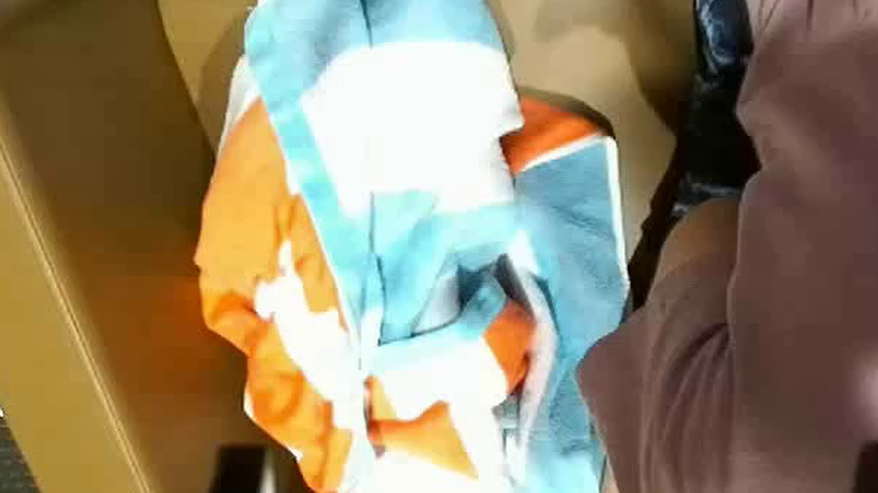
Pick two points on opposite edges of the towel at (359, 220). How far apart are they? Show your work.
Physical size ≈ 31.8 cm
Endpoints: (202, 211), (620, 235)
Apparent size = √((620 − 202)² + (235 − 211)²) = 419 px
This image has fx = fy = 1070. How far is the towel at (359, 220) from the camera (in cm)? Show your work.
Depth = focal length × physical size ÷ apparent size = 1070 × 31.8 ÷ 419 = 81.2 cm
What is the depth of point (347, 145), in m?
0.736
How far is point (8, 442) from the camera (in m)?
1.787
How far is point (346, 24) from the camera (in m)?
0.732
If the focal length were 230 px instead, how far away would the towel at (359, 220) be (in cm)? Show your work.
Depth = focal length × physical size ÷ apparent size = 230 × 31.8 ÷ 419 = 17.5 cm
